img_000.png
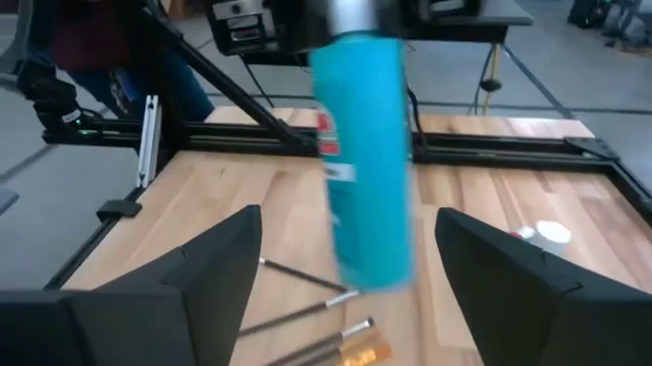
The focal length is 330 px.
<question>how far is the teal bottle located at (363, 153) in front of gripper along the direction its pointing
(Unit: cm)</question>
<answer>7.5 cm from the fingertips.</answer>
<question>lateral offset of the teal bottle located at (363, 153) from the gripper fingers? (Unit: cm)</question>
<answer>Something like 1.0 cm right.</answer>
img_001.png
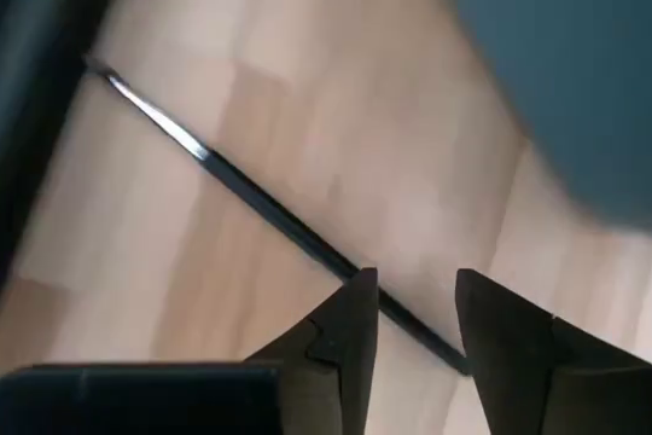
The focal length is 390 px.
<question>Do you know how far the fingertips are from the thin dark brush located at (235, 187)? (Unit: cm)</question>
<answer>Around 6.0 cm, I'd say.</answer>
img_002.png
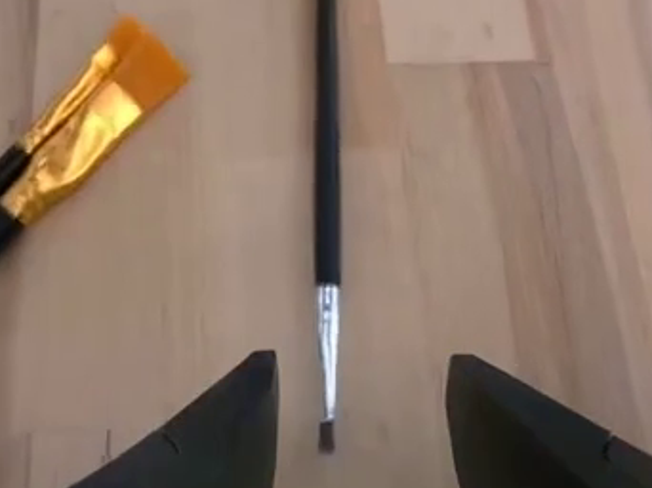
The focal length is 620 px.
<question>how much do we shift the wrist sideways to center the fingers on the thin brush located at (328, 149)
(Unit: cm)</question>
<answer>Roughly 0.8 cm left for the thin brush located at (328, 149).</answer>
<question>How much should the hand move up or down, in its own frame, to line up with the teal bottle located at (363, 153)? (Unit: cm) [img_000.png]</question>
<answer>Moving 1.0 cm up aligns it.</answer>
